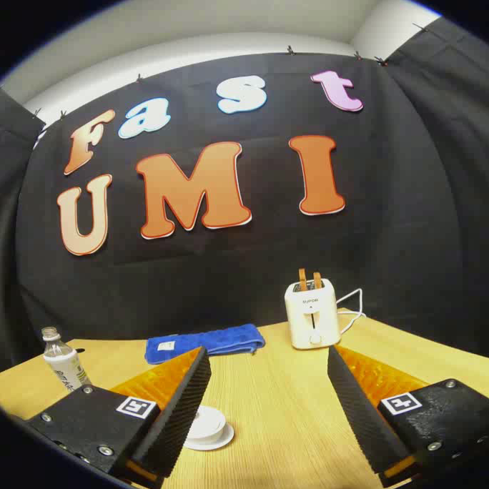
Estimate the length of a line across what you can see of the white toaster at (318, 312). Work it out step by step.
Physical size ≈ 12.3 cm
Edge pixels: (287, 318), (336, 310)
Size in pixels = √((336 - 287)² + (318 - 310)²) = 50 px
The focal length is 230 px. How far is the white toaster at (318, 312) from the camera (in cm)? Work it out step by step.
Distance from the camera = focal length · physical size / size in pixels = 230 · 12.3 / 50 = 56.6 cm
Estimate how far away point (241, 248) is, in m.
0.774
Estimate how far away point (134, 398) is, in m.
0.063
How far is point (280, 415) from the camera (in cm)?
26.4
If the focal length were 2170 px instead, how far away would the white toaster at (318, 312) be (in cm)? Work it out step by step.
Distance from the camera = focal length · physical size / size in pixels = 2170 · 12.3 / 50 = 533.8 cm
